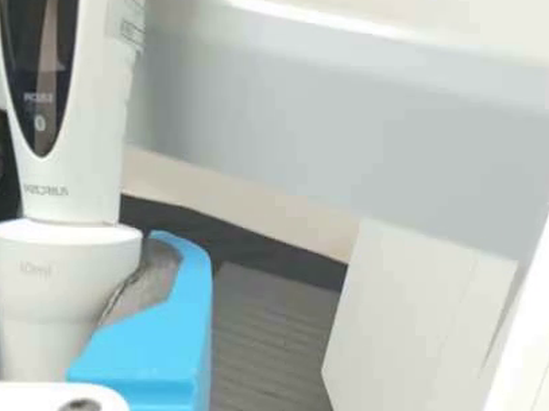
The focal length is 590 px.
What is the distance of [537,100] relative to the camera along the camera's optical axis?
0.144m

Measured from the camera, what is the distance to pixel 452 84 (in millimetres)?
150

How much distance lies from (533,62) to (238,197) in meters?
0.991

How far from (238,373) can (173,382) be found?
0.521m

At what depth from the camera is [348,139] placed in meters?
0.162

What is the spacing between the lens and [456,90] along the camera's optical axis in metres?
0.150

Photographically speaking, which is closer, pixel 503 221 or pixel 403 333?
pixel 503 221

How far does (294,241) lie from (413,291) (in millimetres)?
730

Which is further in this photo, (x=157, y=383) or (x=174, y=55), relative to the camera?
(x=174, y=55)

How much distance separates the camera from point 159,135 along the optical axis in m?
0.183

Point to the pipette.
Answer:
(108,88)

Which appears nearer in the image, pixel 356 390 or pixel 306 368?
pixel 356 390

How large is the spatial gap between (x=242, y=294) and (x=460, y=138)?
1.826 ft

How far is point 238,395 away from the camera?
0.552m

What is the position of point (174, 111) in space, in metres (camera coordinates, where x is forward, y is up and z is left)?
(0.179, 0.029, 0.031)

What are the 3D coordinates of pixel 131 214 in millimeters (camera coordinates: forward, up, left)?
(1140, -18, 278)

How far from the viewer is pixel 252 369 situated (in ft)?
1.918

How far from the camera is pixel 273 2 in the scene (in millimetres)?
166
